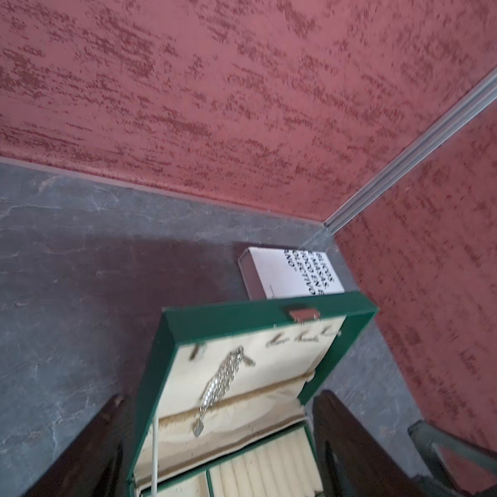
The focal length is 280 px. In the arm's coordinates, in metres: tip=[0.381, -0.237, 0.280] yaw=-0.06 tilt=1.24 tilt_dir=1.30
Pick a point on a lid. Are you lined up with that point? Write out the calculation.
Lid: pixel (284, 340)
Going straight down, the gripper lands at: (84, 469)
Offset right in the picture ≈ 0.133 m
Offset up in the picture ≈ 0.089 m
Picture right, in the arm's axes = (cos(yaw), sin(yaw)) = (cos(-0.06), sin(-0.06)) = (0.998, -0.060)
Picture up, in the arm's axes = (-sin(yaw), cos(yaw)) = (0.060, 0.998)
Move = offset right * picture right + offset up * picture up = 0.133 * (0.998, -0.060) + 0.089 * (0.060, 0.998) = (0.138, 0.081) m
New position = tip + move = (0.381, -0.237) + (0.138, 0.081) = (0.519, -0.156) m
Distance to move = sqrt(0.138^2 + 0.081^2) = 0.160 m
Lined up (within 0.02 m)? 0.160 >= 0.02, so no
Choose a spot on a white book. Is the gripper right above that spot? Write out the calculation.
White book: pixel (281, 273)
Going straight down, the gripper lands at: (84, 469)
Offset right in the picture ≈ 0.253 m
Offset up in the picture ≈ 0.277 m
Picture right, in the arm's axes = (cos(yaw), sin(yaw)) = (cos(-0.06), sin(-0.06)) = (0.998, -0.060)
Picture up, in the arm's axes = (-sin(yaw), cos(yaw)) = (0.060, 0.998)
Move = offset right * picture right + offset up * picture up = 0.253 * (0.998, -0.060) + 0.277 * (0.060, 0.998) = (0.269, 0.261) m
New position = tip + move = (0.381, -0.237) + (0.269, 0.261) = (0.650, 0.024) m
Distance to move = sqrt(0.269^2 + 0.261^2) = 0.375 m
Lined up (within 0.02 m)? 0.375 >= 0.02, so no
